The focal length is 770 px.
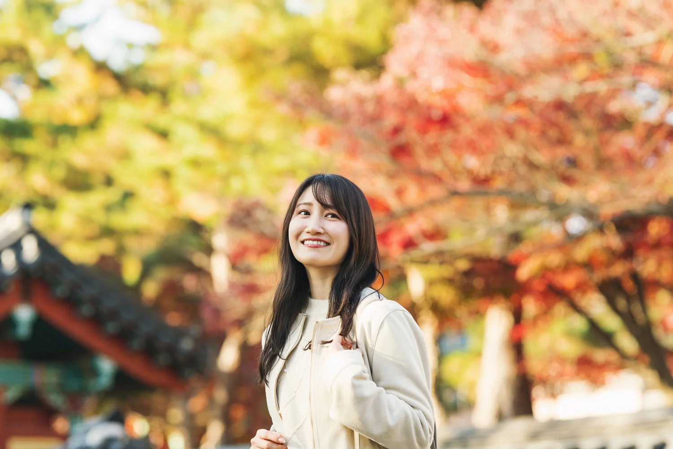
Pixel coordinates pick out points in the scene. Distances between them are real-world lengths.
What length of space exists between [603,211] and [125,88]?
12.4 metres

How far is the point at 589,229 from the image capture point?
21.2 feet

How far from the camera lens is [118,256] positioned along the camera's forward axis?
16.1 meters

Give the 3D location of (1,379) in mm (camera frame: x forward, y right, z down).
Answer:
(7004, -3037, 1400)

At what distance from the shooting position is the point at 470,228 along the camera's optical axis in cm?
748

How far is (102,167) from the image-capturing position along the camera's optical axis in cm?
1523

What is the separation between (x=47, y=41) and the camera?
15016 mm

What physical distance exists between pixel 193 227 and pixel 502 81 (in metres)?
10.3

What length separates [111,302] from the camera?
7.28 meters

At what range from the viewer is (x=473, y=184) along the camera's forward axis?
7.61 meters

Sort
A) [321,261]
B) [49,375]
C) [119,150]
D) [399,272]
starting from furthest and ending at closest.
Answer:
[119,150] → [399,272] → [49,375] → [321,261]

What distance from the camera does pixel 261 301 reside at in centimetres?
858

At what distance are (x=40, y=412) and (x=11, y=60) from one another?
10.2 m

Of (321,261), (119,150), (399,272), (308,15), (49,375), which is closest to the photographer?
(321,261)

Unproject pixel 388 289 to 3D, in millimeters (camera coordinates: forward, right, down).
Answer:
(8969, 606, 752)

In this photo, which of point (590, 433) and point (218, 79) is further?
point (218, 79)

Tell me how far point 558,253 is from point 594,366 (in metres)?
6.15

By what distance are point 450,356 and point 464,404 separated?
6126mm

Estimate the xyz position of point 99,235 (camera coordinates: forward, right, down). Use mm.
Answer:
(15289, -4679, 217)

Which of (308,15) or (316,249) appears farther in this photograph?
(308,15)

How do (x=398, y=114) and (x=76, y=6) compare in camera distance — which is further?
(x=76, y=6)

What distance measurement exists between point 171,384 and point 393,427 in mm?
6270

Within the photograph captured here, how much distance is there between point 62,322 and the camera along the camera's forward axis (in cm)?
706
